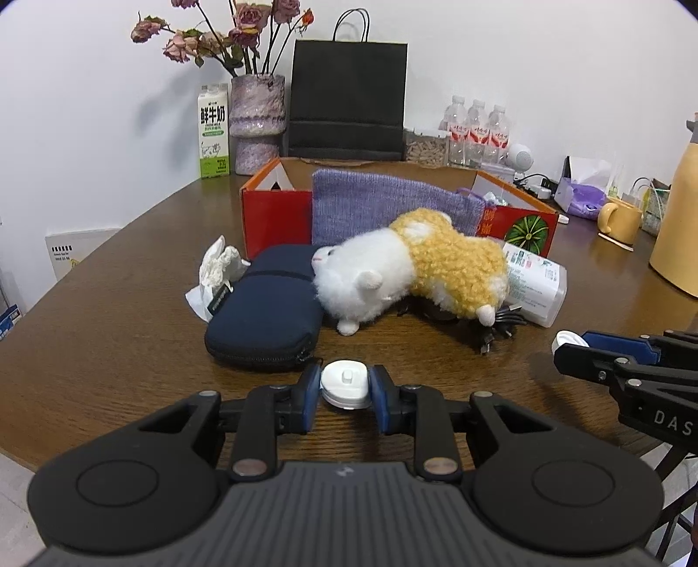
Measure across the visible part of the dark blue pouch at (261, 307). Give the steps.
Physical size ≈ 6.8 cm
Edge pixels: (218, 306), (323, 309)
Apparent size = √((323 - 218)² + (309 - 306)²) = 105 px
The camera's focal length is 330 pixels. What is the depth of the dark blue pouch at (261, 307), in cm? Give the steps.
Depth = focal length × physical size / apparent size = 330 × 6.8 / 105 = 21.4 cm
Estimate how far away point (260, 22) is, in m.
0.457
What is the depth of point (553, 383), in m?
0.182
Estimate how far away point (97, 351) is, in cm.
18.5
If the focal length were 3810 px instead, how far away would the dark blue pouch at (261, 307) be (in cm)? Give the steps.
Depth = focal length × physical size / apparent size = 3810 × 6.8 / 105 = 246.7 cm
